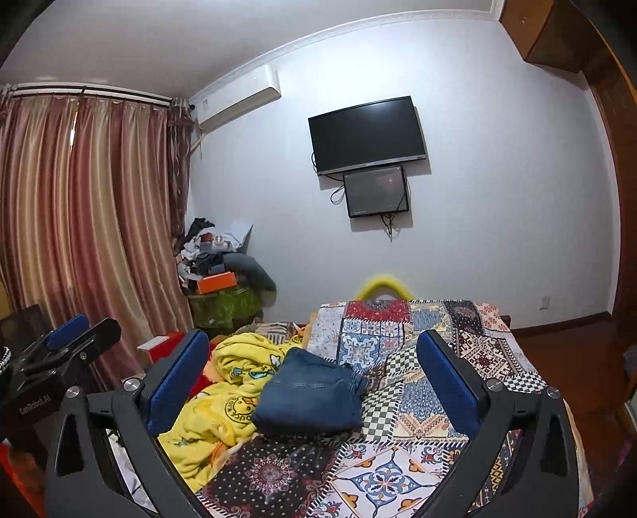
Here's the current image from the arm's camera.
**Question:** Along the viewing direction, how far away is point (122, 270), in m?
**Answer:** 1.3

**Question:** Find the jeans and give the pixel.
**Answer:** (311, 393)

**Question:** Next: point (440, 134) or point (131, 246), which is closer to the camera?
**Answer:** point (440, 134)

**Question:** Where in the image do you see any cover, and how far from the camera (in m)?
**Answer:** (418, 379), 0.5 m

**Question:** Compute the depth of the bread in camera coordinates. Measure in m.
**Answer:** bread not visible

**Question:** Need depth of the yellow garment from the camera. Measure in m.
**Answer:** 0.6

